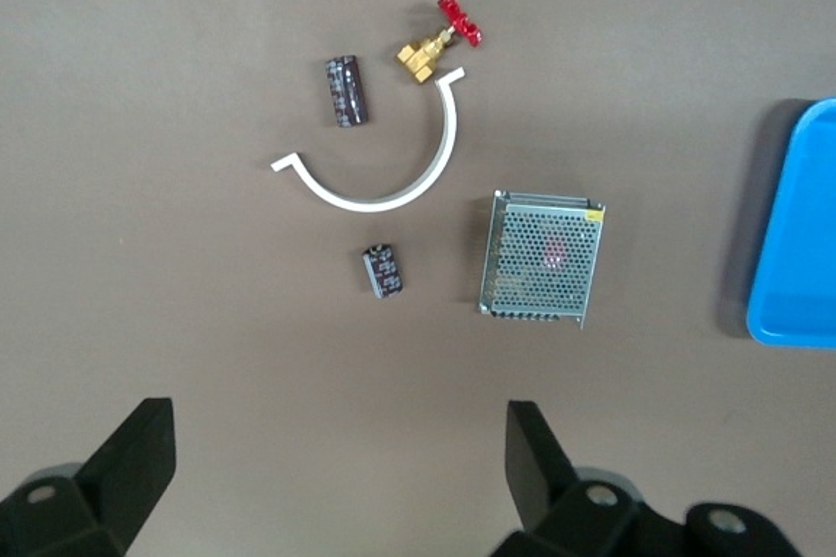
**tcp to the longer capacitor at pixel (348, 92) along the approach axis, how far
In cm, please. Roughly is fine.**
It's 36 centimeters.

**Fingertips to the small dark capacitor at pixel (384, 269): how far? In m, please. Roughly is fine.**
0.39 meters.

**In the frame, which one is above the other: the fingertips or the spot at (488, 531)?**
The fingertips appear above the spot at (488, 531) in the frame.

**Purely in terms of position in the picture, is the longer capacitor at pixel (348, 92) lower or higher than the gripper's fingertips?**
The longer capacitor at pixel (348, 92) is higher in the picture.

